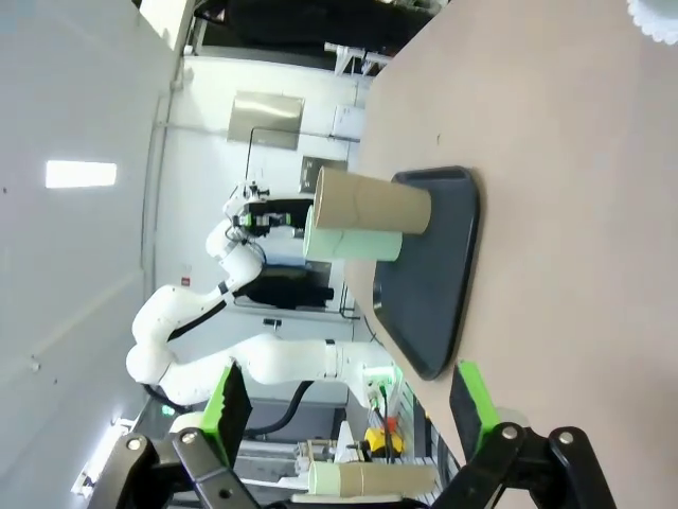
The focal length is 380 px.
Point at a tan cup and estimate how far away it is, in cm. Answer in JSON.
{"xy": [352, 200], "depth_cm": 49.5}
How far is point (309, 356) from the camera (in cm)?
94.2
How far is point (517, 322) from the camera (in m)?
0.312
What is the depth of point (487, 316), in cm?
36.3
